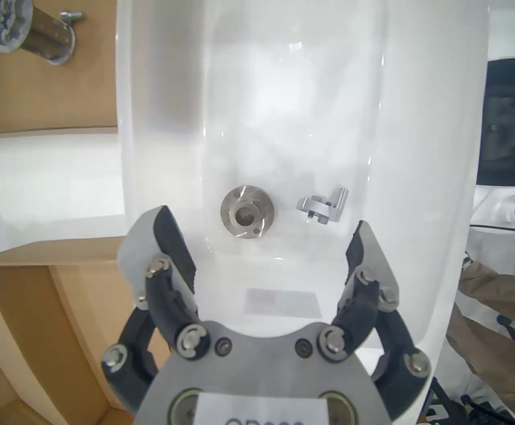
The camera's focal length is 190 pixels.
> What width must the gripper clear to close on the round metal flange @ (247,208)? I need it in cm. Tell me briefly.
The real width of the round metal flange @ (247,208) is roughly 5.4 cm.
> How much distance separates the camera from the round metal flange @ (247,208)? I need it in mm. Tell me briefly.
The camera is separated from the round metal flange @ (247,208) by 187 mm.
